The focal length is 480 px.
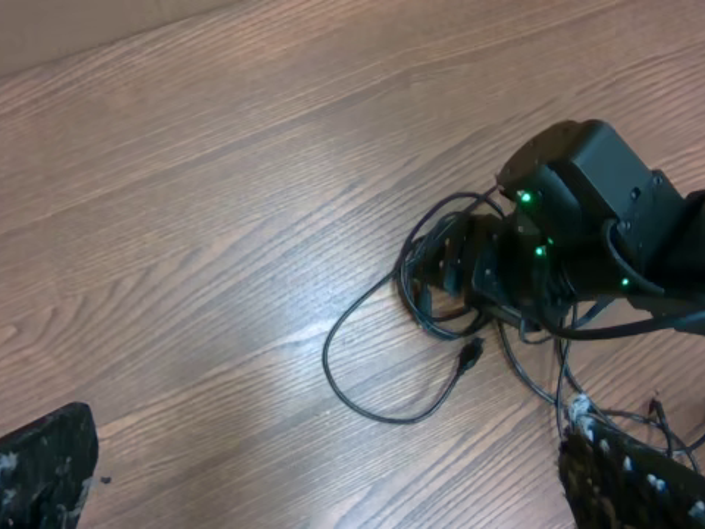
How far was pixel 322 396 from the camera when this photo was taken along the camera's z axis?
46.9 centimetres

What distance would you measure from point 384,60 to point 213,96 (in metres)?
0.202

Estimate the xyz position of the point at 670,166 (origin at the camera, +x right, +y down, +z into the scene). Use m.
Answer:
(0.384, -0.118, 0.587)

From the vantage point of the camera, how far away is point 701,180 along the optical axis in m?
0.589

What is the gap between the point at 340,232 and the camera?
0.508m

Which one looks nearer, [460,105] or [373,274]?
[373,274]

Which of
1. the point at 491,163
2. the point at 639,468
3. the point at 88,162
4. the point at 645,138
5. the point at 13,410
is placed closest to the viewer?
the point at 639,468

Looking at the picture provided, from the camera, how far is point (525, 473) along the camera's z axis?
19.00 inches

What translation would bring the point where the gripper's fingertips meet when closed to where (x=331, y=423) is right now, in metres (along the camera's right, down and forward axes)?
(-0.017, 0.122, 0.369)

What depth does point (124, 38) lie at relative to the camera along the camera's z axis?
520 mm

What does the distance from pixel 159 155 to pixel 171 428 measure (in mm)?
279

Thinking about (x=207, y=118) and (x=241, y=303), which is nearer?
(x=241, y=303)

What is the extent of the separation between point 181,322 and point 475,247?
287 millimetres

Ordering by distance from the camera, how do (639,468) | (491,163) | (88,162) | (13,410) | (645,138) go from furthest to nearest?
1. (645,138)
2. (491,163)
3. (88,162)
4. (13,410)
5. (639,468)

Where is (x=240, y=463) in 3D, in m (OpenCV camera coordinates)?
(-0.107, 0.188, 0.445)

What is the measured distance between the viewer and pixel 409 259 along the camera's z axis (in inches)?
19.75

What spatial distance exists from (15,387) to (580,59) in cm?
72.6

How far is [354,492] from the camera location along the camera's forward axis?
17.89 inches

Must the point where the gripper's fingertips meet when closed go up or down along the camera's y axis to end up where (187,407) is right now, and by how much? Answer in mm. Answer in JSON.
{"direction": "down", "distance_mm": 103}

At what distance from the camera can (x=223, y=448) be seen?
44.5cm

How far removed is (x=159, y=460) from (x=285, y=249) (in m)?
0.235

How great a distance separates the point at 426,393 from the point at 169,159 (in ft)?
1.186

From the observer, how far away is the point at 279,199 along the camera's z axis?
50.6 cm

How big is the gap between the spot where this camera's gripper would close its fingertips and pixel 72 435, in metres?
0.048

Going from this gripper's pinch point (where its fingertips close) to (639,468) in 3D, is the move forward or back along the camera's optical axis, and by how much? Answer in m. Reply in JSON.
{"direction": "back", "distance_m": 0.021}

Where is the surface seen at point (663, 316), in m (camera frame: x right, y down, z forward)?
(0.176, 0.030, 0.276)

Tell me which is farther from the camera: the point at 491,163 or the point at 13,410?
the point at 491,163
